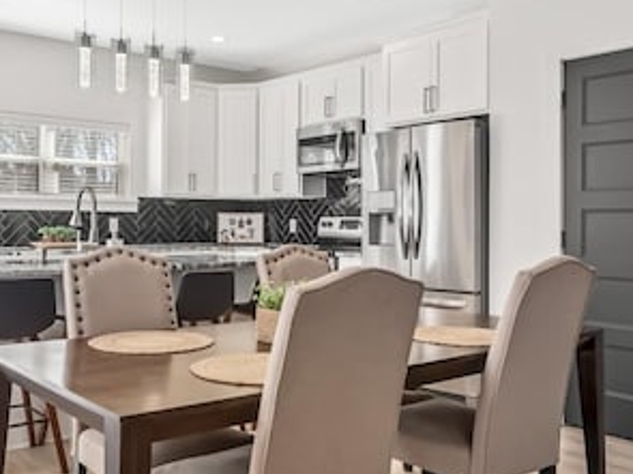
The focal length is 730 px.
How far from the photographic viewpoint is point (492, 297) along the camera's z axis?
13.8ft

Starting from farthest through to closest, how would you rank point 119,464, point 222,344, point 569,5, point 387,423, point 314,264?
1. point 569,5
2. point 314,264
3. point 222,344
4. point 387,423
5. point 119,464

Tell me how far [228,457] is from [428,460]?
2.22 feet

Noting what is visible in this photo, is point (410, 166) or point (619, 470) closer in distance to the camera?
point (619, 470)

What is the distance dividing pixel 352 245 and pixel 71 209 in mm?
2366

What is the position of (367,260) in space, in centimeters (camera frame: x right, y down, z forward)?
(33, 16, 498)

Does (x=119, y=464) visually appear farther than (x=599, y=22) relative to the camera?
No

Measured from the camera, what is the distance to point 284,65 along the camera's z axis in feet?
22.5

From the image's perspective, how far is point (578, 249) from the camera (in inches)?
153

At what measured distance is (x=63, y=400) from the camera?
1.65 metres

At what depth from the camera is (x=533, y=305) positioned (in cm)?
211

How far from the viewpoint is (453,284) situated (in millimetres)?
4293

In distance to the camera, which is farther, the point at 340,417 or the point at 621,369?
the point at 621,369

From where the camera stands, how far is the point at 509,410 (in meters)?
2.15

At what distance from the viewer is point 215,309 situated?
3.65 meters

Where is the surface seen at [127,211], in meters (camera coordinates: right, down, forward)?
(-1.65, -0.23, 6.29)

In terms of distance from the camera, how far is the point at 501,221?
13.7 feet

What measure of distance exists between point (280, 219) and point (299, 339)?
5.47m

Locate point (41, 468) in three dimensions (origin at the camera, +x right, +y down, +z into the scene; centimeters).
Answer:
(-121, 102, 316)

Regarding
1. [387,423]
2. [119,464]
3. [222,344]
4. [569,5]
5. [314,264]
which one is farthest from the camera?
[569,5]

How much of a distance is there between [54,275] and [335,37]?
3.49 meters

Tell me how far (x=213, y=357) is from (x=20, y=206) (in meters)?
4.17

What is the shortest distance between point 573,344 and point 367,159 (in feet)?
9.50
